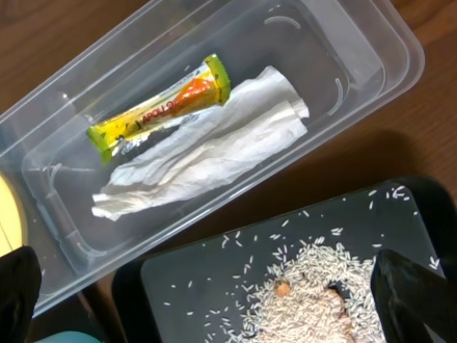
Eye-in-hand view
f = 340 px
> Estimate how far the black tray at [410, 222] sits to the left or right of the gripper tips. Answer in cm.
16.8 right
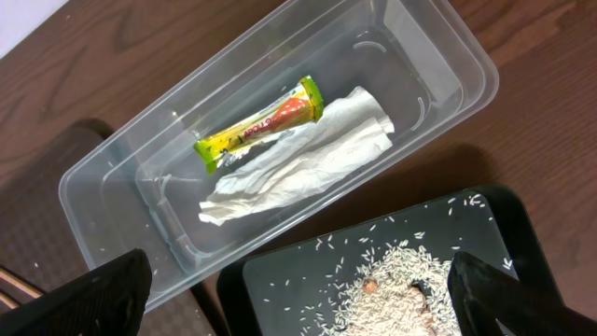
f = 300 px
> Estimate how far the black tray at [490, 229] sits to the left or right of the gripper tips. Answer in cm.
17.3 right
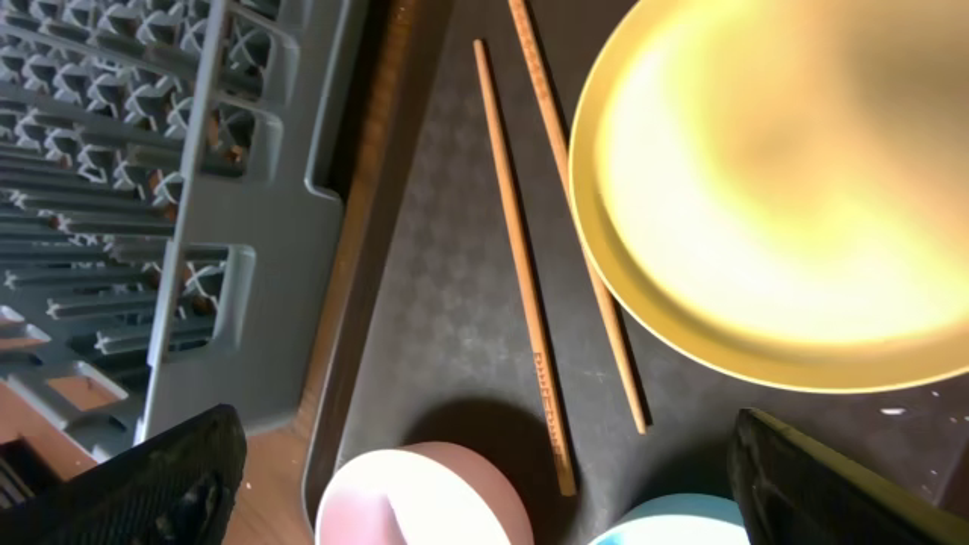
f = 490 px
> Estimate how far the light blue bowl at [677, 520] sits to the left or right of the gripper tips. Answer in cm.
7.6 right
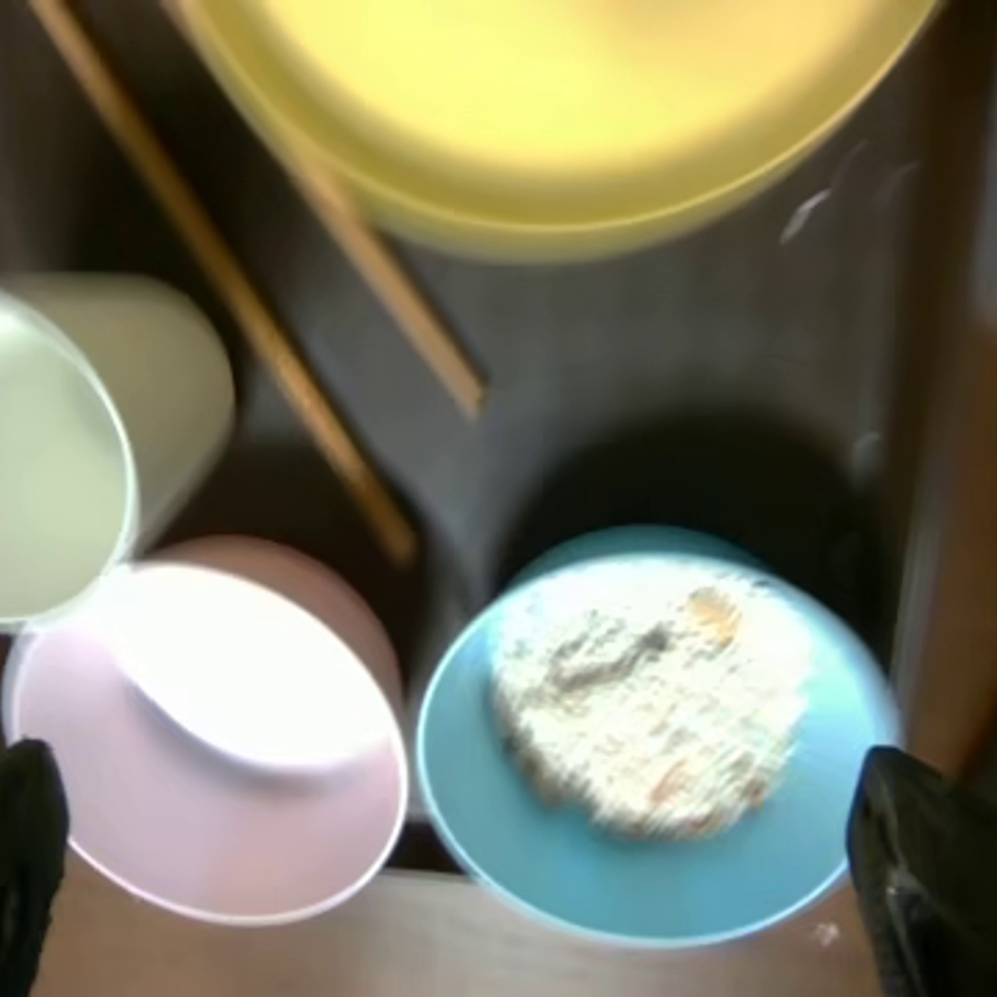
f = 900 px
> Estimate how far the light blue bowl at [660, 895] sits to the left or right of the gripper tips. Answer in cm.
6.1 right
